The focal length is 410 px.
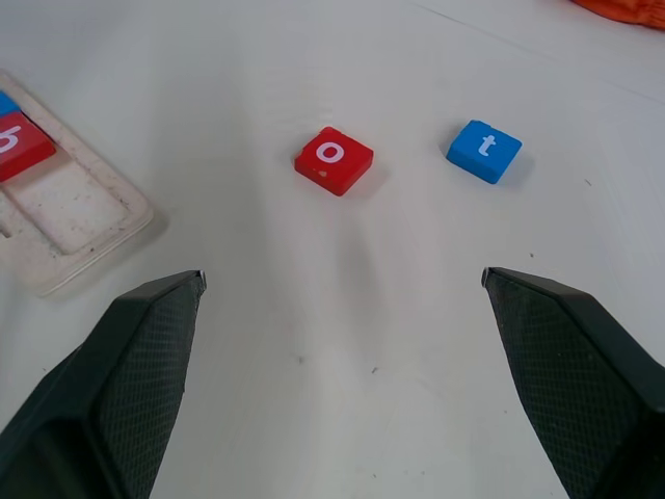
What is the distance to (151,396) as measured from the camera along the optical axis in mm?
71

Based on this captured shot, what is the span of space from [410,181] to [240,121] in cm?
10.5

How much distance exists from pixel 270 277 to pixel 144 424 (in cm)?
11.5

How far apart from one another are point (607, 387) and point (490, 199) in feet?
0.533

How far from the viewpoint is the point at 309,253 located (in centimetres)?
19.0

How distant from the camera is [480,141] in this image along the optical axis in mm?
220

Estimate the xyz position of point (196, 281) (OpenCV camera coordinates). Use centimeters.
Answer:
(-3.3, 0.8, 10.3)

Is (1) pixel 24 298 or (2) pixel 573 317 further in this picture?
(1) pixel 24 298

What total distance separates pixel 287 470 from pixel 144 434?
8.6 cm

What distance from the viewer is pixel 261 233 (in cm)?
19.5

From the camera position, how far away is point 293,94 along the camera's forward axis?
253 millimetres

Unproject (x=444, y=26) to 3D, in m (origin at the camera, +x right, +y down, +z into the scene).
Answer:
(0.088, -0.167, 0.305)

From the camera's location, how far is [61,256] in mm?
186

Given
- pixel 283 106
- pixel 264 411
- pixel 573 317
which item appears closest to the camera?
pixel 573 317

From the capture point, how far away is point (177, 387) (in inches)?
3.35

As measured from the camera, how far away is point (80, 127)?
23.1cm

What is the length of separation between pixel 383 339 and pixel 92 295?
12.6cm

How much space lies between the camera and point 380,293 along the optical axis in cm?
18.0

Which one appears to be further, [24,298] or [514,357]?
[24,298]

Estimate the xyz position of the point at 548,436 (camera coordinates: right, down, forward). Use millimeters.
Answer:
(42, 35, 76)

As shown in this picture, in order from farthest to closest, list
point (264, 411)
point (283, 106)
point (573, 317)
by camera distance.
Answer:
point (283, 106), point (264, 411), point (573, 317)

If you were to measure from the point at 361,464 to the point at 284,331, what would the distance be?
5.7cm
